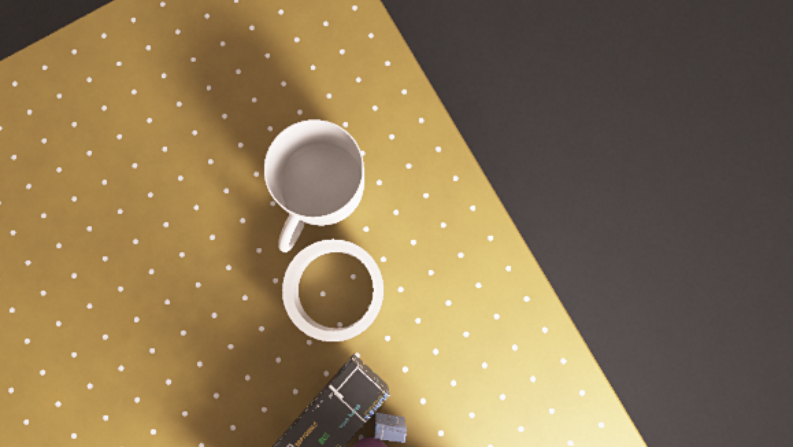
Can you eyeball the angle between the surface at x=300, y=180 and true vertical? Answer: 90 deg
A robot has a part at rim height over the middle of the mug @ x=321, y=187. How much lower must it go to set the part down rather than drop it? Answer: 8.4 cm
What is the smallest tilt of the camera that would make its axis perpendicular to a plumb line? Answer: 84 deg
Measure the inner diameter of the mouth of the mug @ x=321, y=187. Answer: 8.7 cm
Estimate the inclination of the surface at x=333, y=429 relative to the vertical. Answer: 90 deg
